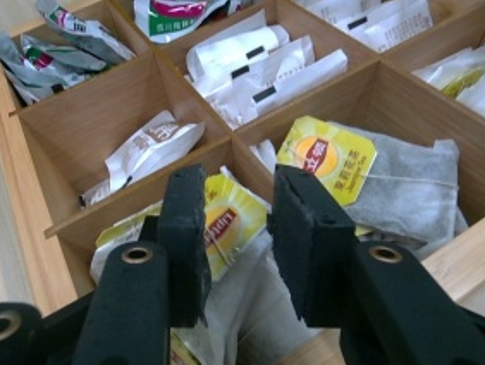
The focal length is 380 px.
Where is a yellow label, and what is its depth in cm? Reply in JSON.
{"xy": [324, 148], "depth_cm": 13.9}
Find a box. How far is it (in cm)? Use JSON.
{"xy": [57, 136], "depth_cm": 17.9}
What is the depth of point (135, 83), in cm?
18.0
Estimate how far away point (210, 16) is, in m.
0.190
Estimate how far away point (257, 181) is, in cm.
12.8
